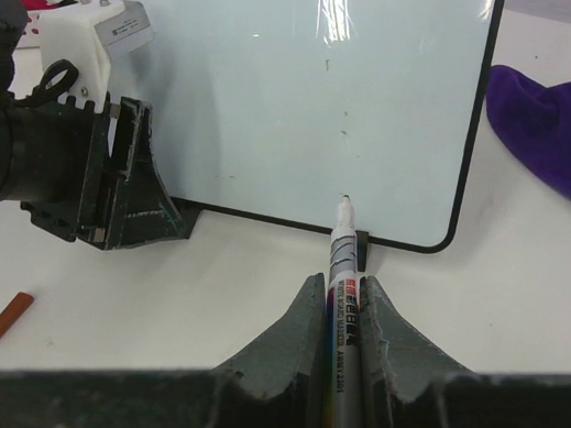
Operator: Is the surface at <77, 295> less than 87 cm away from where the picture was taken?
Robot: Yes.
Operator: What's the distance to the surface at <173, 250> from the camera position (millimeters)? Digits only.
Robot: 414
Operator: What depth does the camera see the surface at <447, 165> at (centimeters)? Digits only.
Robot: 32.3
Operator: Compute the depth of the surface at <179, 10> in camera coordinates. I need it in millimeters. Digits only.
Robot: 357
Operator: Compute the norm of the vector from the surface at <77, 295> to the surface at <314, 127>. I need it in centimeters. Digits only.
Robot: 23.2
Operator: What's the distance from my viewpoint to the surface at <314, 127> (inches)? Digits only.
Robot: 13.7
